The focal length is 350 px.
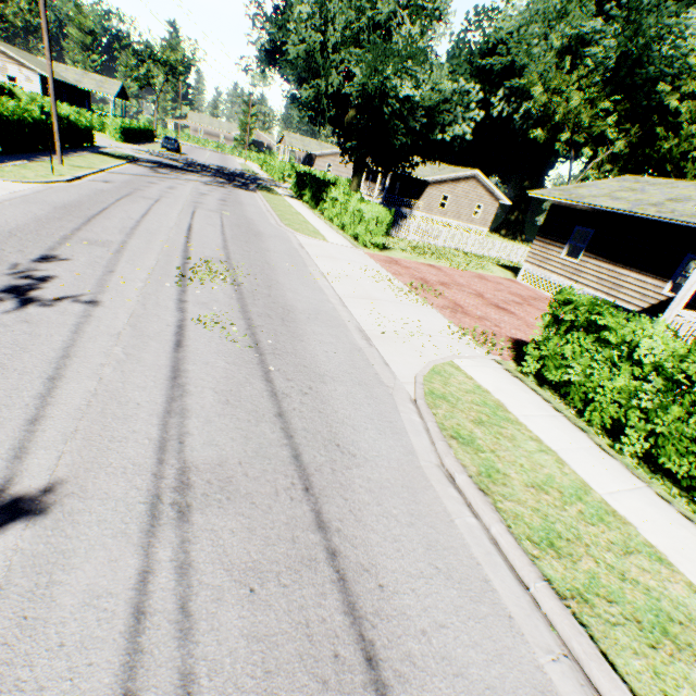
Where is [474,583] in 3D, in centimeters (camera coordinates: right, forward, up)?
(124, 340, -230)

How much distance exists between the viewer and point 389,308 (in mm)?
9945

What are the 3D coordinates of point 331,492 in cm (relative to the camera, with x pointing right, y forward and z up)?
(-19, 393, -163)

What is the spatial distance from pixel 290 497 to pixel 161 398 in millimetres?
2223

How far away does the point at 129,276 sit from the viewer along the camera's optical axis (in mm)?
7691

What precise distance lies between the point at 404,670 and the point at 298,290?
26.7ft

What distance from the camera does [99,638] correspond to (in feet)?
7.80

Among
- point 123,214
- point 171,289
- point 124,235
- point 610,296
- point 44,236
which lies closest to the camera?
point 171,289

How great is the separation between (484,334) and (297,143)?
211ft

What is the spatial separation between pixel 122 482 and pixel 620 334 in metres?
8.07

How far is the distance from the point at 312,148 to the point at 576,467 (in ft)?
228

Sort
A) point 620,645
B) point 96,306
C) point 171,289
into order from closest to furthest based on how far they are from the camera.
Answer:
1. point 620,645
2. point 96,306
3. point 171,289

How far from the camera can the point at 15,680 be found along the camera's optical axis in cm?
212

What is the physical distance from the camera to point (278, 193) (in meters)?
30.4

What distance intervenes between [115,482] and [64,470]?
500 millimetres

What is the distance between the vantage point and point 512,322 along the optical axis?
12070mm

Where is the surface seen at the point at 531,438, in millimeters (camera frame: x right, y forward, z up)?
(2997, 5691, -1485)

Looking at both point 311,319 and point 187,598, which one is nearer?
point 187,598

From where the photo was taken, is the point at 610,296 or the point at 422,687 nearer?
the point at 422,687

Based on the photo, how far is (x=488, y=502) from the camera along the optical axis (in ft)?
13.8

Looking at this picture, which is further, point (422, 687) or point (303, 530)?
point (303, 530)

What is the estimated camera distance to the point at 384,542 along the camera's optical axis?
11.6 feet

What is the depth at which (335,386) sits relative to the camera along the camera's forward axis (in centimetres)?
580
